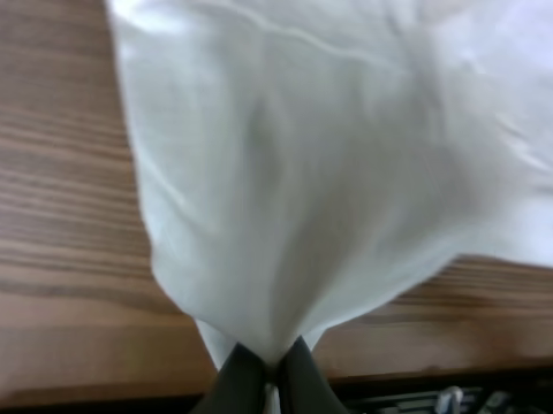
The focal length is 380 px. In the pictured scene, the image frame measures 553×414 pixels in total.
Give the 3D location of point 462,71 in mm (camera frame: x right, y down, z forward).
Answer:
(121, -88, 241)

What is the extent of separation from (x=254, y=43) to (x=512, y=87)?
0.187 m

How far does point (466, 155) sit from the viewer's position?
0.272 meters

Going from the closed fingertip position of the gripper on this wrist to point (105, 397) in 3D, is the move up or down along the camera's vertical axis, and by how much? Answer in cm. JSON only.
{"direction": "down", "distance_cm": 12.0}

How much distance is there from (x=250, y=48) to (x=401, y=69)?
0.095m

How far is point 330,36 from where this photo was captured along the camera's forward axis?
207 mm

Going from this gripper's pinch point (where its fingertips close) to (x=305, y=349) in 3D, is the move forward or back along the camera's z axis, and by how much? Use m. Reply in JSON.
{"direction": "back", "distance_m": 0.018}

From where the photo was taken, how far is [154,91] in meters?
0.199

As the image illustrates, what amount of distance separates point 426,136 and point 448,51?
5.4cm

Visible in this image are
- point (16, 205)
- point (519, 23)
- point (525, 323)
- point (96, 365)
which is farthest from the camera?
point (525, 323)

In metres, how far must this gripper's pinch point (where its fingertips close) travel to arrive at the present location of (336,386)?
0.323

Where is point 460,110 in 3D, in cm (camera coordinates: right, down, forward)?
(12.5, -6.6, 25.4)

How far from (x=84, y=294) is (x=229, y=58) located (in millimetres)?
179

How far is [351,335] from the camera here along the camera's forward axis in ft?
1.140

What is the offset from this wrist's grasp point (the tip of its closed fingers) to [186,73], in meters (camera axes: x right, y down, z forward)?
(-0.047, -0.105, 0.103)

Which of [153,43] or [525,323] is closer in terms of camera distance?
[153,43]

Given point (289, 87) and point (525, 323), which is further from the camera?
point (525, 323)

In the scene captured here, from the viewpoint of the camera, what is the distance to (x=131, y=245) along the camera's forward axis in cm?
24.0

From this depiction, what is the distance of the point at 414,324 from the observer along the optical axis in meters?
0.367

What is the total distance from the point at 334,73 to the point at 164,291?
0.605 feet

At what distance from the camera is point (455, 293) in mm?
361

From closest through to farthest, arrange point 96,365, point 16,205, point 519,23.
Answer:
point 16,205 → point 519,23 → point 96,365

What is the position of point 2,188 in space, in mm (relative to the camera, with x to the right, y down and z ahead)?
(-149, -10, 201)

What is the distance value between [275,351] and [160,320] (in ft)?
0.734

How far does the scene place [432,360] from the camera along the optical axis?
1.342 ft

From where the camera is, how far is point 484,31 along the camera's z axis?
0.232 meters
